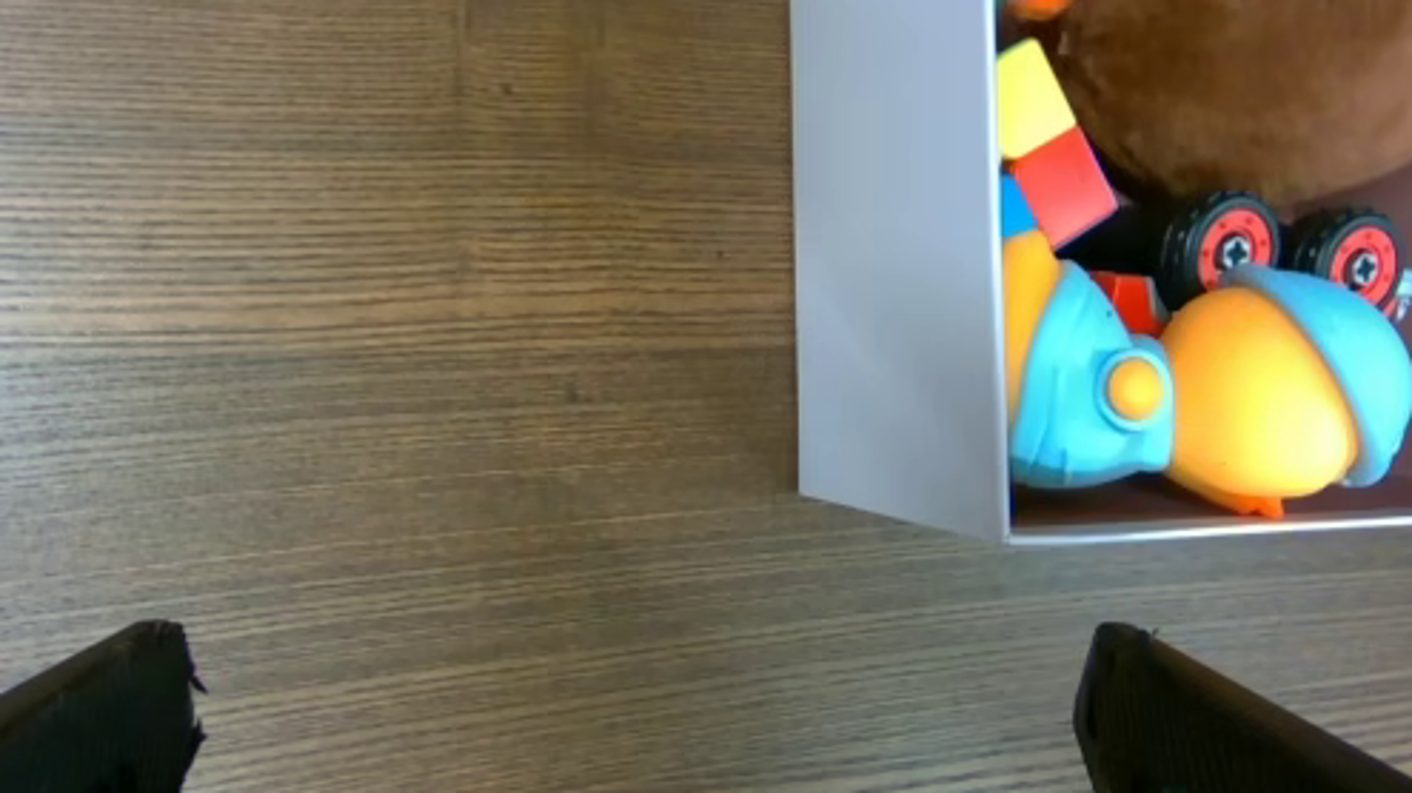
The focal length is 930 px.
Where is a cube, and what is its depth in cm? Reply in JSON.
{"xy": [1034, 115], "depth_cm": 22.8}
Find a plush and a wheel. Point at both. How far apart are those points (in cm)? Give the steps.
Plush: pixel (1276, 27), depth ≈ 22.8 cm
Wheel: pixel (1344, 238), depth ≈ 23.3 cm
Gap in the image plane ≈ 5.6 cm
Depth gap = 23.3 - 22.8 = 0.5 cm
Total distance = sqrt(gap in the image plane^2 + depth gap^2) = sqrt(5.6^2 + 0.5^2) = 5.6 cm
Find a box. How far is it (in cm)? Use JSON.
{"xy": [902, 392], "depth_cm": 20.3}
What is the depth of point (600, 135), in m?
0.25
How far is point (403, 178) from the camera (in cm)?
23.9
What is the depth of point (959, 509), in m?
0.18
